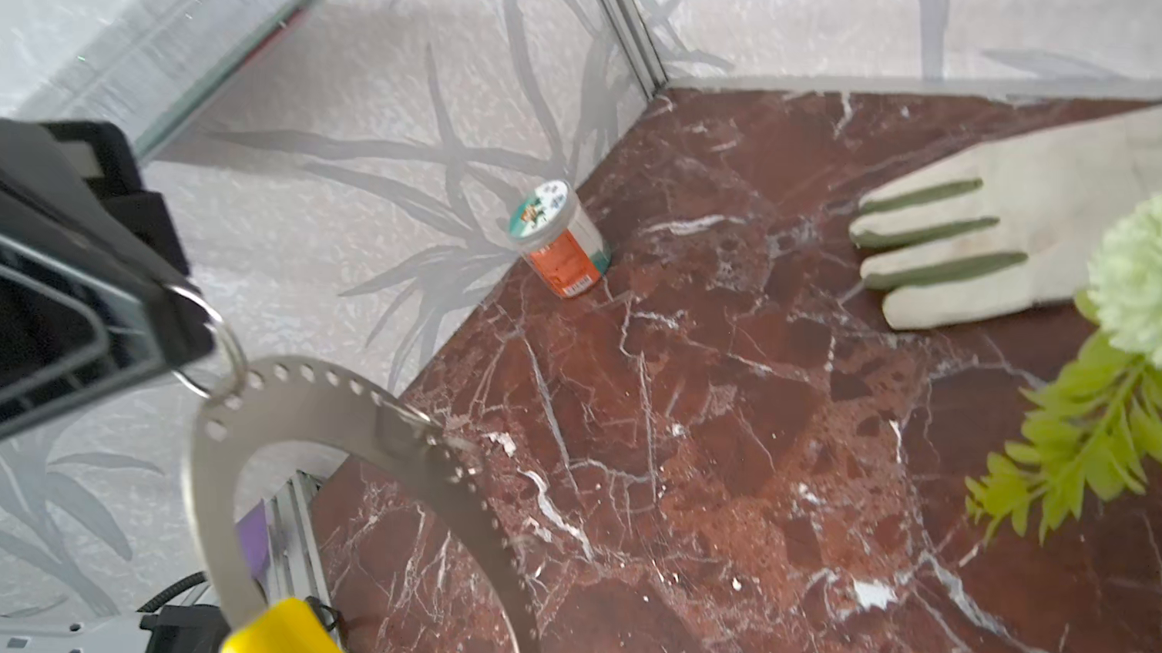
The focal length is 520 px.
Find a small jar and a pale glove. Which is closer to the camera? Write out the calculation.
Small jar: at (550, 229), depth ≈ 52.5 cm
Pale glove: at (1002, 216), depth ≈ 35.0 cm
Compare the depths: 35.0 < 52.5
Answer: pale glove
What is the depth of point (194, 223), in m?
0.560
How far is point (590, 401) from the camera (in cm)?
49.0
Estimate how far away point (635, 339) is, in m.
0.501
